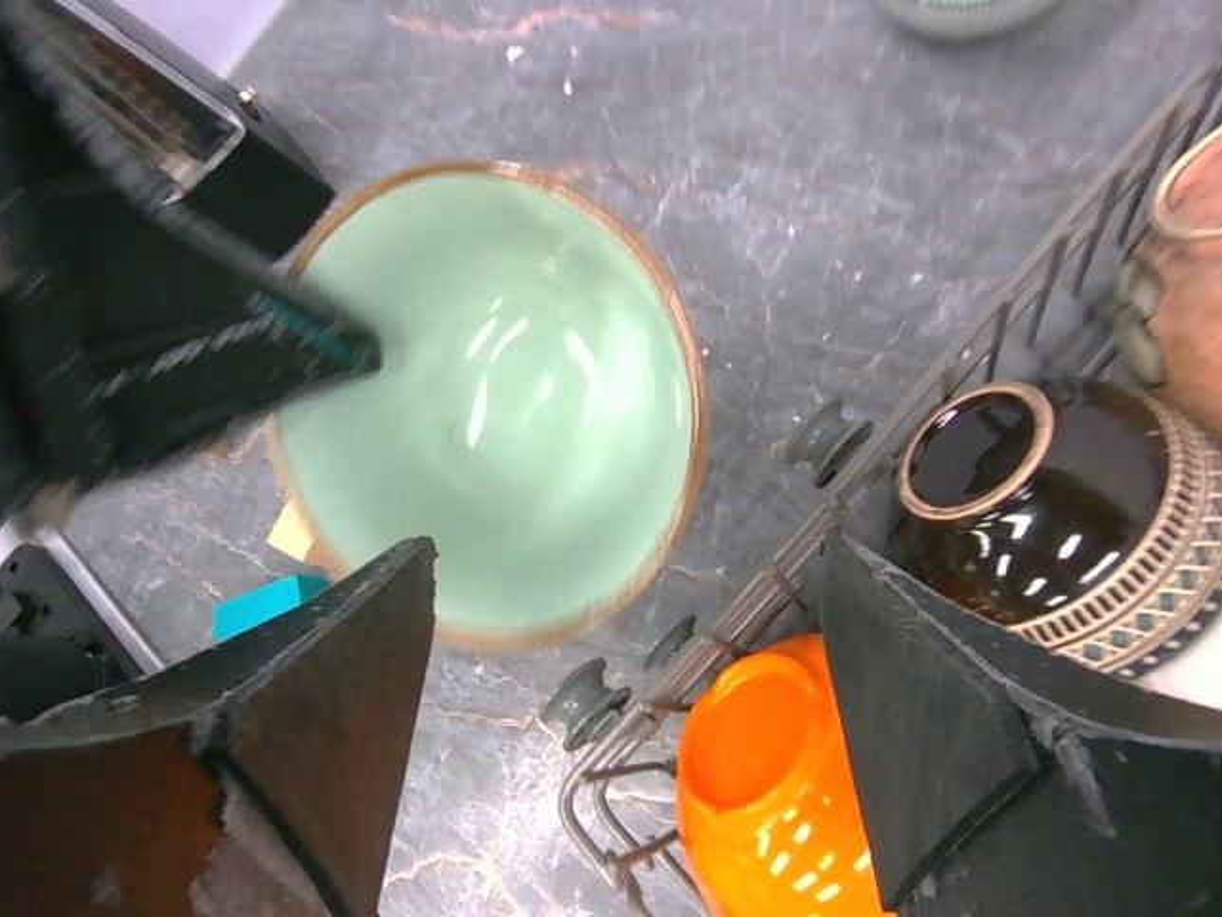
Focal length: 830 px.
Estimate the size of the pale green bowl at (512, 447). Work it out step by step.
Actual size ≈ 11.9 cm
Edge pixels: (460, 642), (527, 169)
Size in pixels = √((527 - 460)² + (642 - 169)²) = 478 px
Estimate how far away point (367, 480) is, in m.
0.231
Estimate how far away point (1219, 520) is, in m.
0.232
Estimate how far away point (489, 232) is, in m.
0.210
